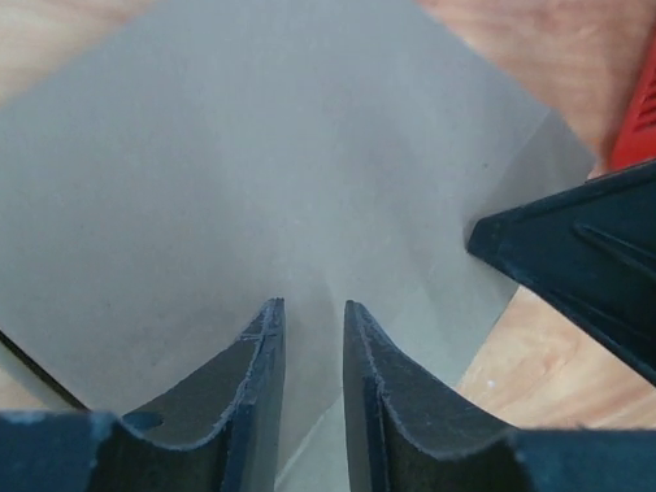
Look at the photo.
The vector from the surface at 600,405 to the surface at 390,388 has a length of 29 centimetres.
Seen from the camera, the surface at 600,405 lies at a depth of 33 centimetres.
Of the surface at 563,342 and the surface at 11,246, the more distant from the viewpoint is the surface at 563,342.
Between the surface at 390,388 and the surface at 127,64, the object deeper in the scene is the surface at 127,64.
The photo places the surface at 441,147 at a depth of 21 centimetres.
